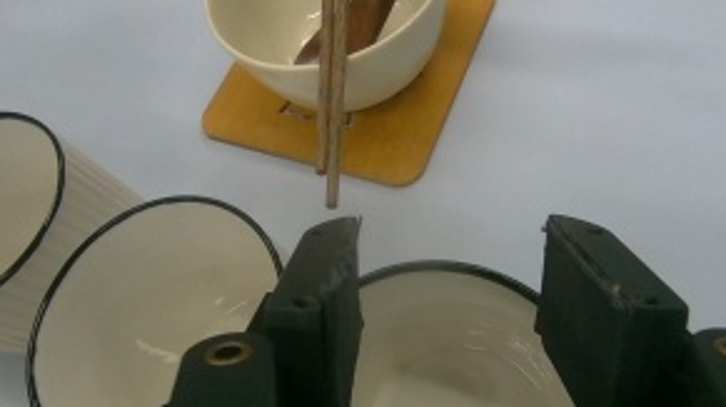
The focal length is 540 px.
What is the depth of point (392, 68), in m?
0.248
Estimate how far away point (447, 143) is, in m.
0.281
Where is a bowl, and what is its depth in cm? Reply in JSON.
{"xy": [163, 283], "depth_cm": 21.3}
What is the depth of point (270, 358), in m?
0.068
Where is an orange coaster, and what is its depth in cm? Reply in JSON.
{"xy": [390, 136], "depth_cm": 28.6}
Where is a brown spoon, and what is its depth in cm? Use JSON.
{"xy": [372, 3], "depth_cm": 26.8}
